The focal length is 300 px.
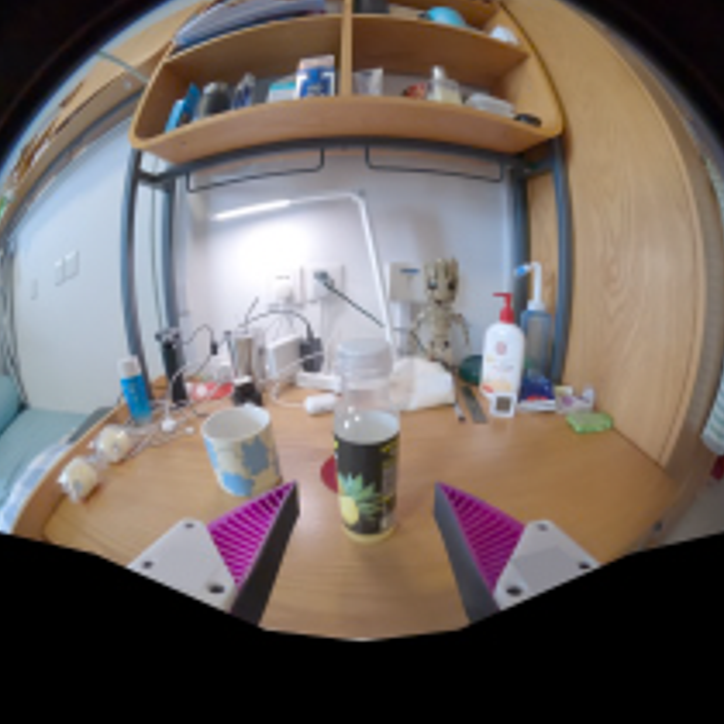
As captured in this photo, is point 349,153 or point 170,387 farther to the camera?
point 349,153

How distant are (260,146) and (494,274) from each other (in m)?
0.607

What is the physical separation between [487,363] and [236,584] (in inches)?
20.61

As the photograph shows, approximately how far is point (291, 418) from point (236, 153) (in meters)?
0.522

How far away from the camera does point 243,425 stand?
350 millimetres

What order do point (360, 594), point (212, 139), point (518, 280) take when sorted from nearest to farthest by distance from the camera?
point (360, 594) < point (212, 139) < point (518, 280)

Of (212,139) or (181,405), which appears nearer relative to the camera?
(212,139)

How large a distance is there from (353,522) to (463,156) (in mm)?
649

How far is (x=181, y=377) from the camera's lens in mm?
524

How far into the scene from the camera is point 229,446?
27.6 cm

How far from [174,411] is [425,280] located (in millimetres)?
547

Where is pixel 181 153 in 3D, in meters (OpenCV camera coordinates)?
(-0.350, -0.406, 0.386)

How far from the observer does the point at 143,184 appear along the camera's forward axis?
16.55 inches

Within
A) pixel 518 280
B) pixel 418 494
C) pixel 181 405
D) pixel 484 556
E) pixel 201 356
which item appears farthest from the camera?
pixel 201 356

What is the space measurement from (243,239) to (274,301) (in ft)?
0.560

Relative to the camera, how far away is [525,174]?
0.511 meters

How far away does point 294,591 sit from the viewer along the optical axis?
191mm

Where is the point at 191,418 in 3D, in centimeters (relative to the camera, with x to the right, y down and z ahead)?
(-31.3, 10.3, 48.2)

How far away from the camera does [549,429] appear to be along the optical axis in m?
0.405

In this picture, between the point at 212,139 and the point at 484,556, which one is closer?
the point at 484,556

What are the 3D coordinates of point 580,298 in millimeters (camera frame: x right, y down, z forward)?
(421, -125, 456)

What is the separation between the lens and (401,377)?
1.643 ft

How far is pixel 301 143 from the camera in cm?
44.8
